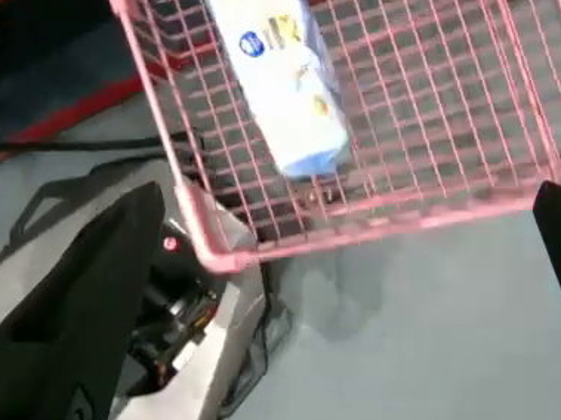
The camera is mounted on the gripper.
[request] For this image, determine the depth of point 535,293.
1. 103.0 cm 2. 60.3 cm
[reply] 1
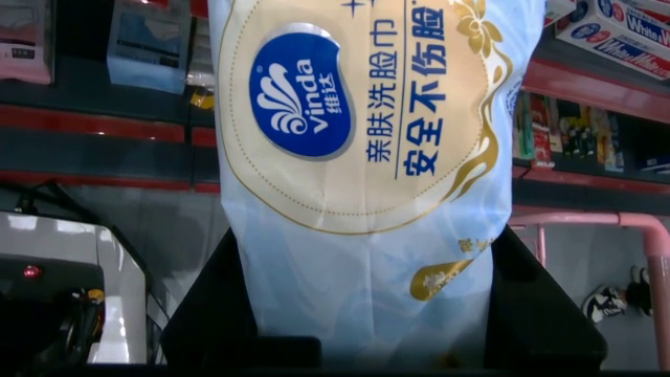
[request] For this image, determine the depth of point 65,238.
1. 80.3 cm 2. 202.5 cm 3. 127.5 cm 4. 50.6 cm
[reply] 1
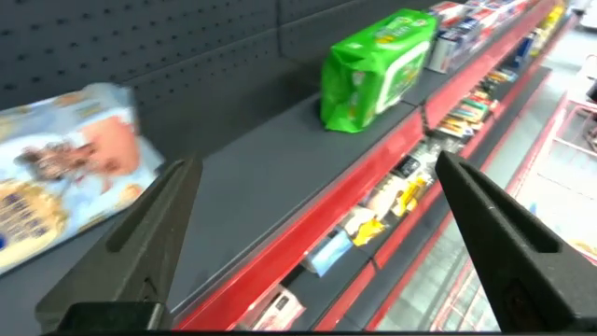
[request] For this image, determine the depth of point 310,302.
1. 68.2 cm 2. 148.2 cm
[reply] 1
